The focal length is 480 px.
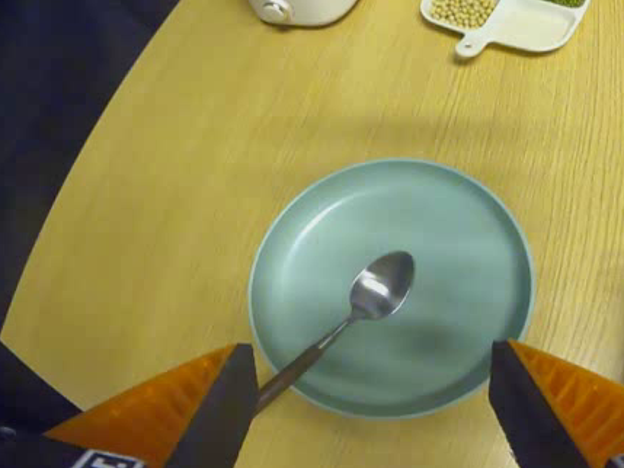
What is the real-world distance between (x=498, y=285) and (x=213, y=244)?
0.776ft

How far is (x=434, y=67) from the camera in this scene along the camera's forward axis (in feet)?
1.31

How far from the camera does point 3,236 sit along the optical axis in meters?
0.81

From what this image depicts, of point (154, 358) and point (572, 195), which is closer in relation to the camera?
point (572, 195)

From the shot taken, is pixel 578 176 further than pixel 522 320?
Yes

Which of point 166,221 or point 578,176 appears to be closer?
point 578,176

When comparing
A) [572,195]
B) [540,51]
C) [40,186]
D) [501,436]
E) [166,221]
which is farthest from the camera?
[40,186]

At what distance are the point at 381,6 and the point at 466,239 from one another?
1.084ft

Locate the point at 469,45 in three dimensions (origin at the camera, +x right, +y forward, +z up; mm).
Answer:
(139, 378, 192)

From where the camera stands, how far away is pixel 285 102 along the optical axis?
17.80 inches

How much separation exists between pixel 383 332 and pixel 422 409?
0.07 metres

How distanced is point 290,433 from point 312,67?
1.276 feet

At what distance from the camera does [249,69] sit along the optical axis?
0.50 meters

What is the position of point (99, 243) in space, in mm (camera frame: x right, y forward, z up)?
(-222, 466, -17)

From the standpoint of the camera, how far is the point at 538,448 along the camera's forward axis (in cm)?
9.8

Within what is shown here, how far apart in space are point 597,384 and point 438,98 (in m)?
0.34

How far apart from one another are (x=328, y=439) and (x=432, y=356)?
102mm

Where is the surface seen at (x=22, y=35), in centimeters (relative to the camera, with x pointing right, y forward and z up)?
(-59.0, 73.6, 41.1)

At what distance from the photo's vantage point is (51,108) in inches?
33.22

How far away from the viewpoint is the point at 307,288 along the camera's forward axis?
1.141 feet

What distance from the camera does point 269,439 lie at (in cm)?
32.5

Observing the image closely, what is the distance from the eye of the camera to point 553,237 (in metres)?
0.30

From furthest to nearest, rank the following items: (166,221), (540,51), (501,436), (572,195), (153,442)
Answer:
(166,221) → (540,51) → (572,195) → (501,436) → (153,442)
